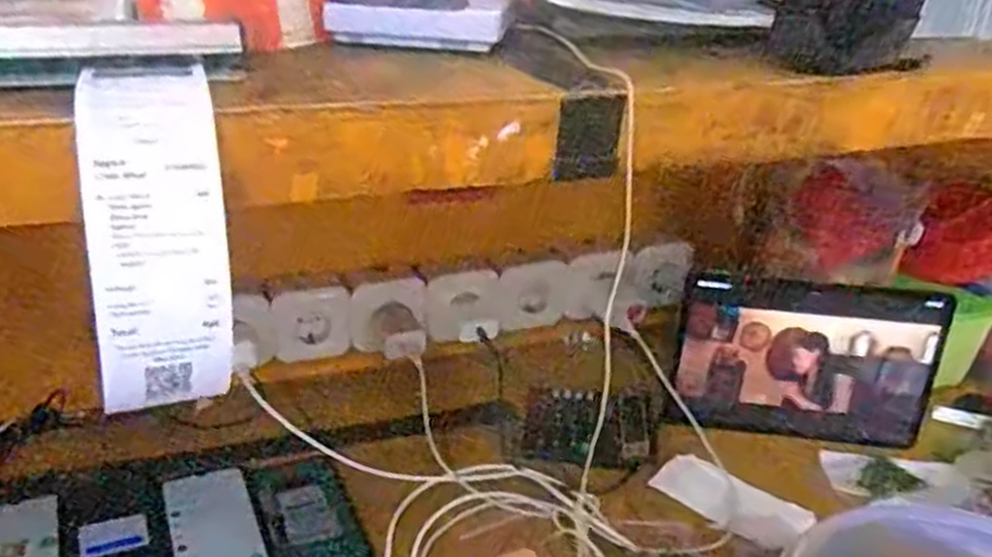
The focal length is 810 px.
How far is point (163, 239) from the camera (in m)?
0.34
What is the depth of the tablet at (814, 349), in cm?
81.1
